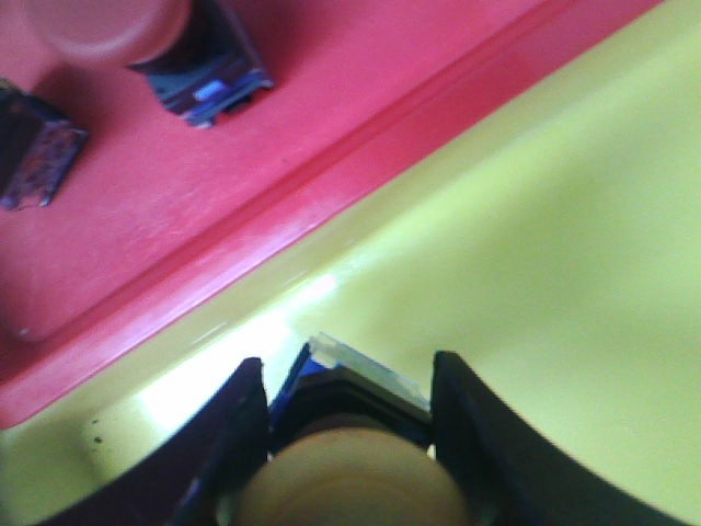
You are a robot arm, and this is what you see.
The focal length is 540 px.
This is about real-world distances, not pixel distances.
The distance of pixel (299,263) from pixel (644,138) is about 12.3cm.
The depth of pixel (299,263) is 18.4cm.
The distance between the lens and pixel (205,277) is 17.0cm.
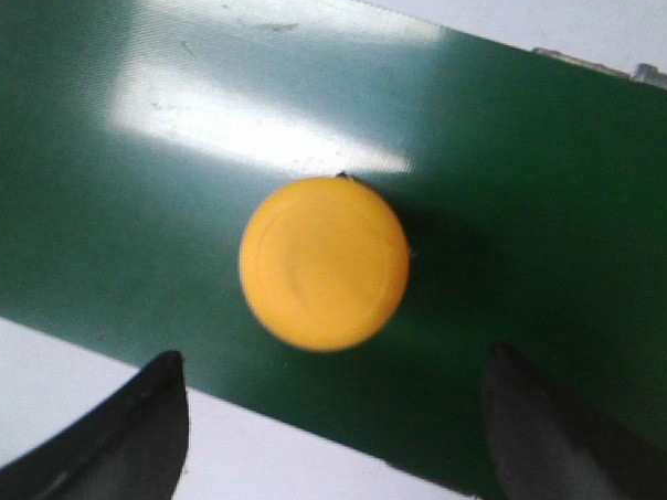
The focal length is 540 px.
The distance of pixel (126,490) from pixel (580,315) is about 15.6cm.
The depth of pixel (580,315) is 18.8cm.
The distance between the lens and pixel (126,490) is 8.5cm.
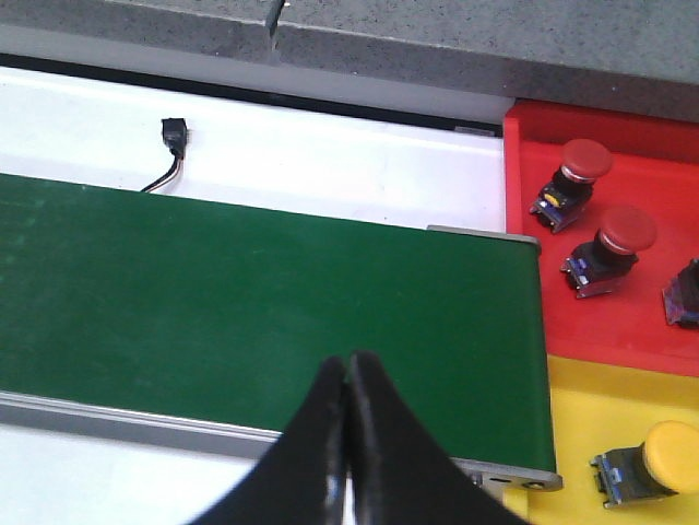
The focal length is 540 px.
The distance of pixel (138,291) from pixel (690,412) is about 37.9cm.
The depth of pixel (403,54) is 45.3cm.
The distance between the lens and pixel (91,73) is 54.2cm.
